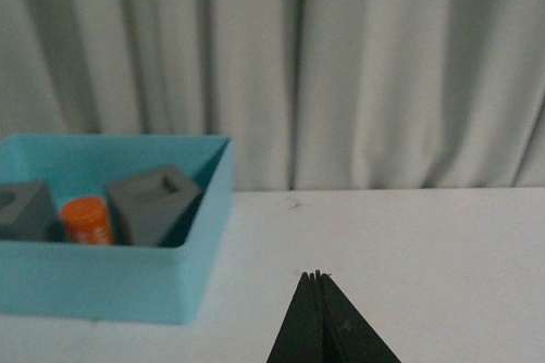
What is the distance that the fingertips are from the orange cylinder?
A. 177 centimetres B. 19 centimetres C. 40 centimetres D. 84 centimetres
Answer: C
